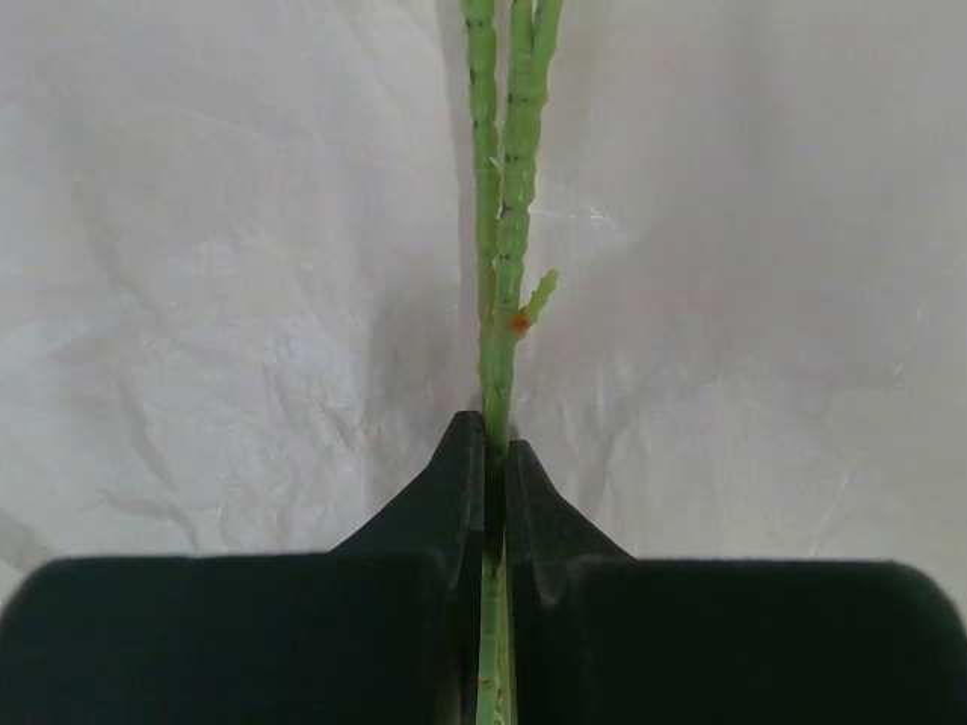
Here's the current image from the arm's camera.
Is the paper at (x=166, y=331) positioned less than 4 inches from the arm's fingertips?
yes
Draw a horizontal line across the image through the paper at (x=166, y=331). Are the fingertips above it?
no
